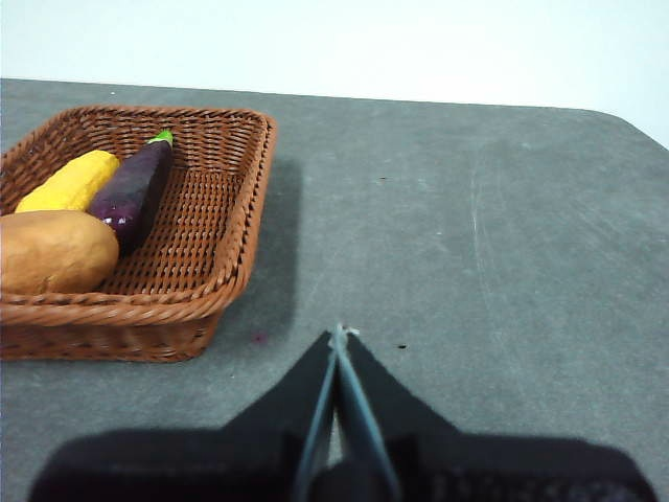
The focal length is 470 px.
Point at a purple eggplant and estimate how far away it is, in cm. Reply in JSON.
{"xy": [127, 203], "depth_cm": 32.0}
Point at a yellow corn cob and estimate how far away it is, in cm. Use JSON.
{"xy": [70, 188], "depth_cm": 32.9}
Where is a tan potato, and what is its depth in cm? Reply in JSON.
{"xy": [56, 251], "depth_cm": 25.3}
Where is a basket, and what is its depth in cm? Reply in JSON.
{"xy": [157, 311], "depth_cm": 21.7}
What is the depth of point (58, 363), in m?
0.265
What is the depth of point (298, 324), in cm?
30.3
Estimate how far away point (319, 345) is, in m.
0.116
